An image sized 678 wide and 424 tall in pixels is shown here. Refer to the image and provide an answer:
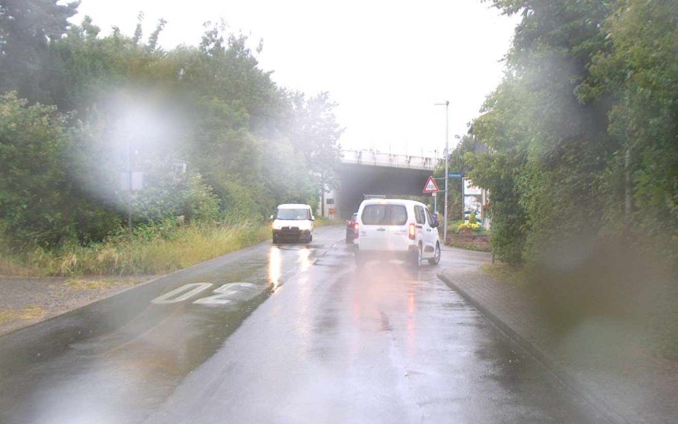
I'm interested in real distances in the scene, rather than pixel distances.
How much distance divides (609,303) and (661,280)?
2996 millimetres

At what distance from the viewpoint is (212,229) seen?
29.9 meters

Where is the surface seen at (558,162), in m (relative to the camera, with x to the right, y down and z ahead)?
(3.53, -0.76, 13.12)

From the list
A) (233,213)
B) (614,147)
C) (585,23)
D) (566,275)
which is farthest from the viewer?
(233,213)

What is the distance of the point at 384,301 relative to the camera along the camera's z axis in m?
21.8

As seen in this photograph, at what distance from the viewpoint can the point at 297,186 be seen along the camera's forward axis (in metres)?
78.0

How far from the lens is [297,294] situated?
1492cm

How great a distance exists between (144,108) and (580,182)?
20.4 metres

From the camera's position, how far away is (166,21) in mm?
28648

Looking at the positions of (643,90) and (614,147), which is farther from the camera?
(614,147)

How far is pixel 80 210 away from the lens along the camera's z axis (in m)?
19.8

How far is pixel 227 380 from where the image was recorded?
753 centimetres

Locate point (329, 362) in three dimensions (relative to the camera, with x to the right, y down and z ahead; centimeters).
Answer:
(-10, 144, 832)

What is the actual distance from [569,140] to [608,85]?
4.81ft

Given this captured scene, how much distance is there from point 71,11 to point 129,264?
9.54 meters

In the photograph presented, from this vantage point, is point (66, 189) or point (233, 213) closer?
point (66, 189)

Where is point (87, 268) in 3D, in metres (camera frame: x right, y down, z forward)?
(-5.59, 1.20, 18.82)

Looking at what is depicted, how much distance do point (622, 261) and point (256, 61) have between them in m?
50.9

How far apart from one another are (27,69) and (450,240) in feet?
66.8

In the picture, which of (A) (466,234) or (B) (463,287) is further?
(A) (466,234)

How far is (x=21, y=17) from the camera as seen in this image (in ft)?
83.8

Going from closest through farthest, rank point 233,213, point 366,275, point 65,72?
point 366,275
point 65,72
point 233,213

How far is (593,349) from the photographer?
8198mm
